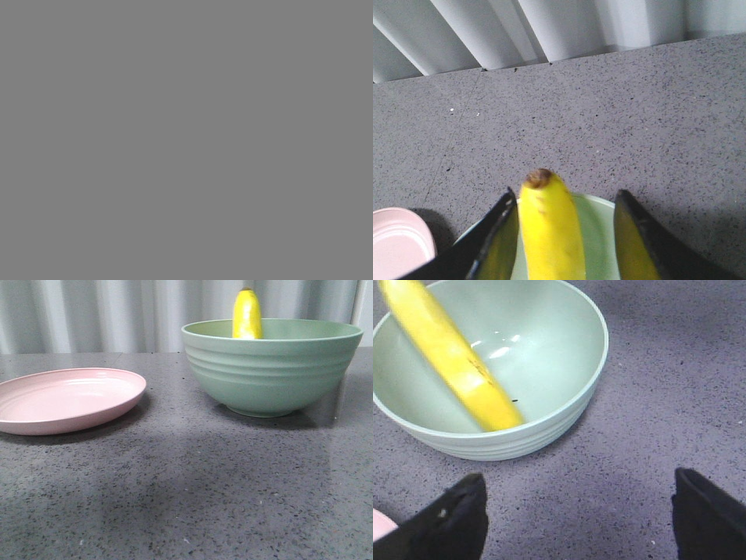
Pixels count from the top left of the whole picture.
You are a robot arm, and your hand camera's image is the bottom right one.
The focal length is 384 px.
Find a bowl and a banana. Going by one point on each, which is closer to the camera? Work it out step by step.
Bowl: pixel (538, 336), depth ≈ 40.8 cm
Banana: pixel (445, 345), depth ≈ 30.4 cm
Comparison: 30.4 < 40.8
Closer: banana
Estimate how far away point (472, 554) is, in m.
0.102
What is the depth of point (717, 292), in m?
0.512
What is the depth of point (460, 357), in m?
0.306
